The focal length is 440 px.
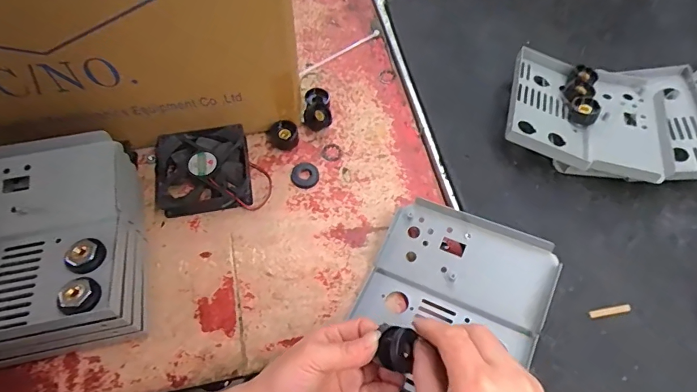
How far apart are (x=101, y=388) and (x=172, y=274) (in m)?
0.114

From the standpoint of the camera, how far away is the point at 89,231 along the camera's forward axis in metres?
0.381

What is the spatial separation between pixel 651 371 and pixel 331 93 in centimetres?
43.4

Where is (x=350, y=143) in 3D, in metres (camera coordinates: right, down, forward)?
(0.002, -0.062, 0.515)

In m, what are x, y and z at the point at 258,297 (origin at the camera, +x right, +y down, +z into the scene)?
(-0.088, 0.099, 0.427)

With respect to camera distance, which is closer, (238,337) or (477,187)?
(238,337)

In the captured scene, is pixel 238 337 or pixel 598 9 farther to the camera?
pixel 598 9

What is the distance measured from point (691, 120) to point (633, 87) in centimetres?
7.2

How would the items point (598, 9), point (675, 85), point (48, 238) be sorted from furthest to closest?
point (598, 9) > point (675, 85) > point (48, 238)

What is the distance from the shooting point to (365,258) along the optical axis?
44.6 centimetres

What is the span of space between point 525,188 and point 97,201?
42.4cm

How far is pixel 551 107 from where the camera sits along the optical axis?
0.515 meters

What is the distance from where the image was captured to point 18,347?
360 mm

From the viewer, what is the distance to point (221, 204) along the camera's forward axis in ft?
1.529

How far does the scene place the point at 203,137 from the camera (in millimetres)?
499

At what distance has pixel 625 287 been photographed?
410 mm

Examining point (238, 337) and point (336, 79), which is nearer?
point (238, 337)

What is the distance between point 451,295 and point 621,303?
0.504 feet

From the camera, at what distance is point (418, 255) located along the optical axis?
0.433 metres

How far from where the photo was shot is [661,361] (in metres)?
0.380

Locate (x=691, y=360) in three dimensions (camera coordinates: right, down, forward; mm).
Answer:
(299, 143, 382)

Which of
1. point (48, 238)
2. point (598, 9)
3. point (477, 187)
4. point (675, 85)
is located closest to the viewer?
point (48, 238)

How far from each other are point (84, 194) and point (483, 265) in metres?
0.374
